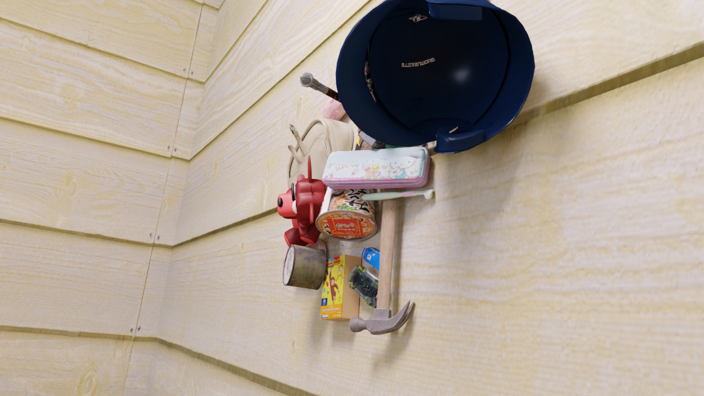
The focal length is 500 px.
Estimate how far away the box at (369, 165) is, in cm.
94.7
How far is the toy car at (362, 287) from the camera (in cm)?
96.5
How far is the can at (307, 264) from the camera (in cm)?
109.8
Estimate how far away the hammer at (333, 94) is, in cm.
84.1
